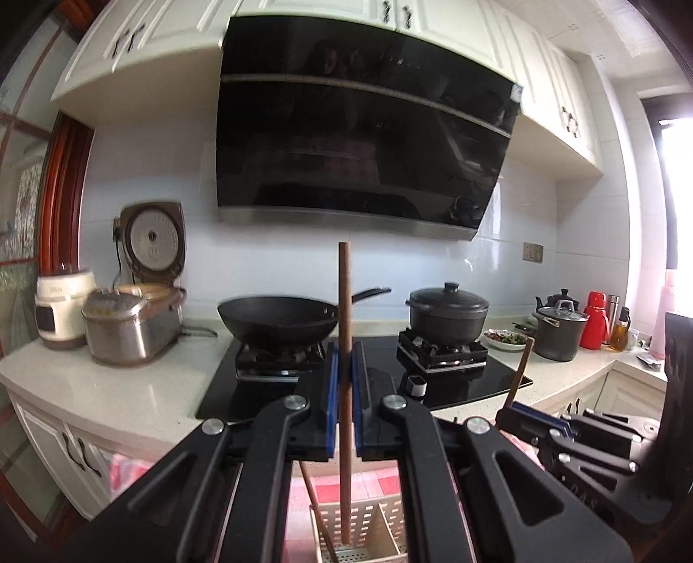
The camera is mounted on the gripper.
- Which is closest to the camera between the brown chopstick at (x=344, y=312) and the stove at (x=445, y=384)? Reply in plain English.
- In the comparison between the brown chopstick at (x=344, y=312) and the stove at (x=445, y=384), the closer to the camera is the brown chopstick.
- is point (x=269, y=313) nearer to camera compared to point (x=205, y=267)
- Yes
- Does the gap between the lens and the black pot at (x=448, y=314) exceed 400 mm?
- Yes
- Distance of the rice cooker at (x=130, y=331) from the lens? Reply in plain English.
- The depth of the rice cooker at (x=130, y=331) is 484 mm.
